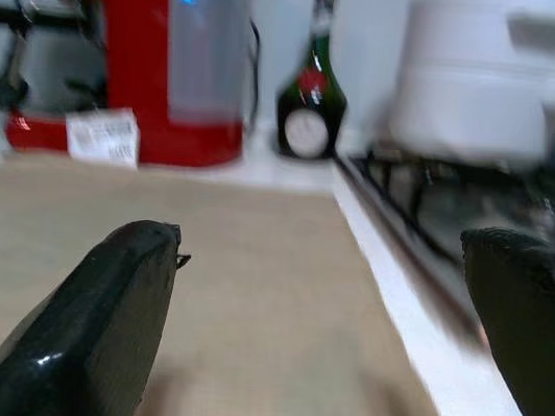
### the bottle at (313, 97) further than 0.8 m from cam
nope

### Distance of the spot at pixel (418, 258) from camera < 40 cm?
yep

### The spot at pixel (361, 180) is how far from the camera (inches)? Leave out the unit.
18.5

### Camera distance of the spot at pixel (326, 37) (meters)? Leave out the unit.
0.552

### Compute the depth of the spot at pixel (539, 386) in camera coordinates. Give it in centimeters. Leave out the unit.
7.3

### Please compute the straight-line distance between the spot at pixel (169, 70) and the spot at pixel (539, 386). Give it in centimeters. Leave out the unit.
43.2

